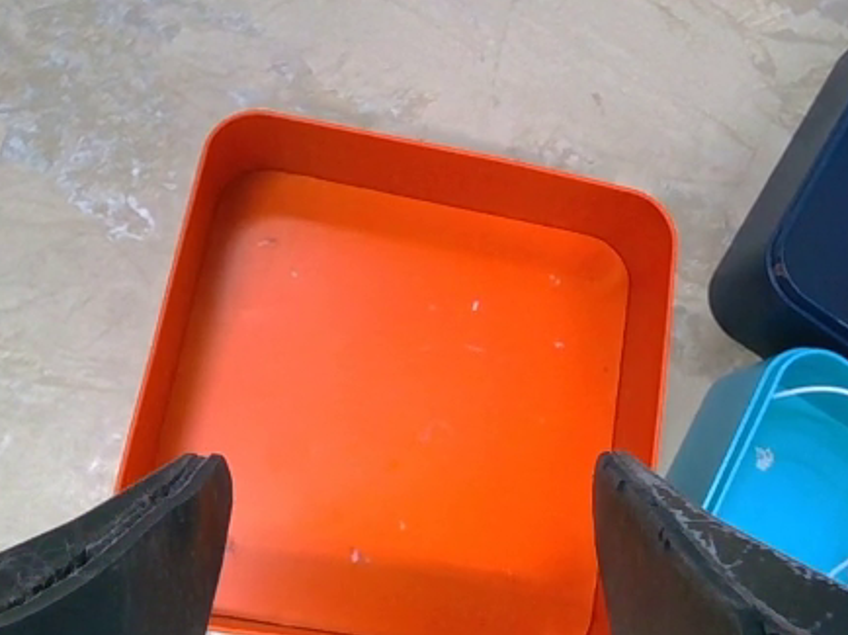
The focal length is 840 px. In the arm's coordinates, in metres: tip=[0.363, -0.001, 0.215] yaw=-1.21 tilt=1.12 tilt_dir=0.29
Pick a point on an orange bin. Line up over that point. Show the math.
Orange bin: at (413, 340)
Where the gripper would land: (354, 528)
Offset right in the image ≈ 0.022 m
Offset up in the image ≈ 0.078 m
Image right, in the arm's axes = (cos(yaw), sin(yaw)) = (cos(-1.21), sin(-1.21)) = (0.353, -0.936)
Image up, in the arm's axes = (-sin(yaw), cos(yaw)) = (0.936, 0.353)
Move = offset right × image right + offset up × image up = 0.022 × (0.353, -0.936) + 0.078 × (0.936, 0.353) = (0.081, 0.007) m
New position = tip + move = (0.363, -0.001) + (0.081, 0.007) = (0.444, 0.006) m
Length of the move = √(0.081² + 0.007²) = 0.081 m
Already lined up (within 0.02 m)? 0.081 ≥ 0.02, so no
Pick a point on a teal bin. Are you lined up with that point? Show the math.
Teal bin: at (794, 464)
Where the gripper would land: (354, 528)
Offset right in the image ≈ 0.193 m
Offset up in the image ≈ 0.030 m
Image right, in the arm's axes = (cos(yaw), sin(yaw)) = (cos(-1.21), sin(-1.21)) = (0.353, -0.936)
Image up, in the arm's axes = (-sin(yaw), cos(yaw)) = (0.936, 0.353)
Move = offset right × image right + offset up × image up = 0.193 × (0.353, -0.936) + 0.030 × (0.936, 0.353) = (0.096, -0.170) m
New position = tip + move = (0.363, -0.001) + (0.096, -0.170) = (0.459, -0.171) m
Length of the move = √(0.096² + (-0.170)²) = 0.195 m
Lined up (within 0.02 m)? 0.195 ≥ 0.02, so no
